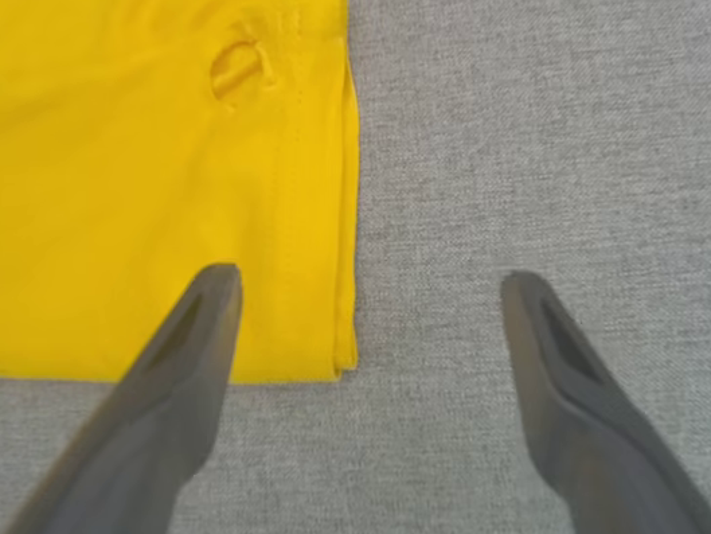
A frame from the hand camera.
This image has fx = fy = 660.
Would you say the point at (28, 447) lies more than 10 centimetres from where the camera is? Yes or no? Yes.
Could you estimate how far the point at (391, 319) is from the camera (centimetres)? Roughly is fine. 17 centimetres.
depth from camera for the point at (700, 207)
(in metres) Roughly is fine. 0.16 metres.
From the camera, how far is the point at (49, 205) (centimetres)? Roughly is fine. 20 centimetres.
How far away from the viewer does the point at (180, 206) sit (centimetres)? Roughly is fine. 18 centimetres.
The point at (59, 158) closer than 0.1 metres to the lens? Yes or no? No.
